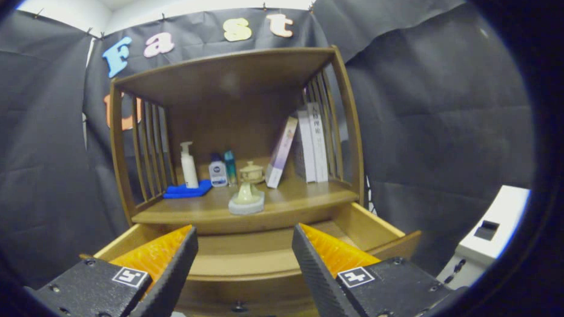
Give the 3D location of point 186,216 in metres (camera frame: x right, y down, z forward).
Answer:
(-0.203, 0.151, 0.372)

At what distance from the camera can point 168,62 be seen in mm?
898

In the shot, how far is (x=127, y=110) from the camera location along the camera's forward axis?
0.86 metres

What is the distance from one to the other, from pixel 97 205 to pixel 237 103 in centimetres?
113.5

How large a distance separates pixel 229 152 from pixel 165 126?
0.28m

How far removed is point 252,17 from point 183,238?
4.898 feet

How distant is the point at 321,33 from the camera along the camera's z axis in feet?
3.60

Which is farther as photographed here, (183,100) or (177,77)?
(183,100)

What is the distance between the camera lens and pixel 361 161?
0.40 meters

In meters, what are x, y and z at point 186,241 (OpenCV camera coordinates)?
(-0.062, 0.067, 0.110)

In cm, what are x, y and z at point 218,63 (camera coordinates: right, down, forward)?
(-14.0, -25.8, 38.8)

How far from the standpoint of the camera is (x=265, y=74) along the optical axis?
0.51 metres

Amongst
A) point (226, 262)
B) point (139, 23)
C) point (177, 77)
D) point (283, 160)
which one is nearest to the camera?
point (226, 262)

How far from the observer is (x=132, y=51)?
822mm

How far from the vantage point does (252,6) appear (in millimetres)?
1002

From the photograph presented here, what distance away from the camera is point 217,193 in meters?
0.57

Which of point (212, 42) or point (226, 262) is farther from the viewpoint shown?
point (212, 42)

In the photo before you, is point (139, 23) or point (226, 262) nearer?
point (226, 262)

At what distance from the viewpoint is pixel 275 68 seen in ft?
1.58

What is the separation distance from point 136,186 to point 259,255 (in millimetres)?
930

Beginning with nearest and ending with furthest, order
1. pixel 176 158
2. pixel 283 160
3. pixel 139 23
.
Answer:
pixel 283 160 → pixel 176 158 → pixel 139 23

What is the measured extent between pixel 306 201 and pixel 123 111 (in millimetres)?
1172

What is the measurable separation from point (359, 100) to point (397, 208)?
0.71 metres
